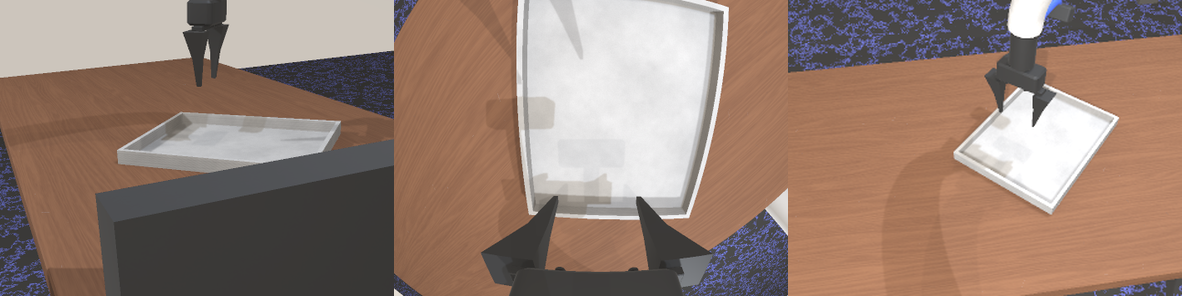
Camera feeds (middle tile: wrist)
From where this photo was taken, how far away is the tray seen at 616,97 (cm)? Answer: about 22.7 centimeters
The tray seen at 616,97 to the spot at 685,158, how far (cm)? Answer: about 11.3 centimeters
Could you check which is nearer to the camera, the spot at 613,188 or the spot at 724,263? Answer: the spot at 613,188
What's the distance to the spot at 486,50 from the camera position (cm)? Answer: about 21.0 centimeters
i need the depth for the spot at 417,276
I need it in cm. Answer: about 41.5 centimeters
